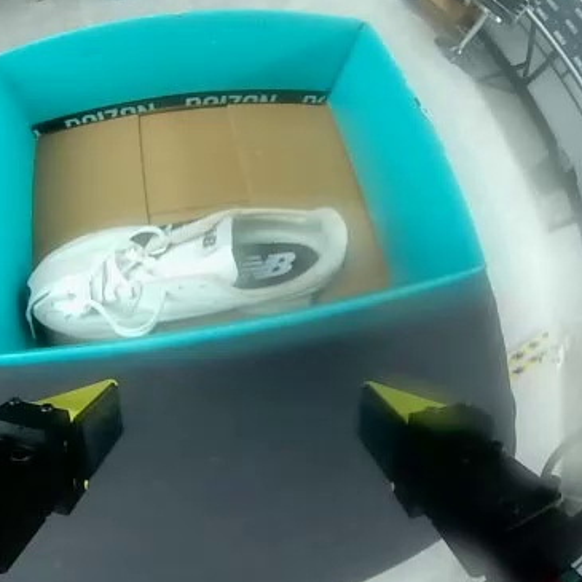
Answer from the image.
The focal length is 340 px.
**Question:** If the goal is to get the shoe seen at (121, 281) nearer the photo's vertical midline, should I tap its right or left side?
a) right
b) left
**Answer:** b) left

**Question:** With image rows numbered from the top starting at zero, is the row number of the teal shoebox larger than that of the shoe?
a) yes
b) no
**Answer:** b) no

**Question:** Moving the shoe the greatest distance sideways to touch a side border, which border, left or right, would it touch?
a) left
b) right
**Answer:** b) right

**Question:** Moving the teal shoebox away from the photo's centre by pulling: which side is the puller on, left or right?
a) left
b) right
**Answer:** a) left

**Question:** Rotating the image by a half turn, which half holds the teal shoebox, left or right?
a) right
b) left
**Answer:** a) right

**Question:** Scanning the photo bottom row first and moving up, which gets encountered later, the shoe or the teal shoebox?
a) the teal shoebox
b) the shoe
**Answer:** a) the teal shoebox

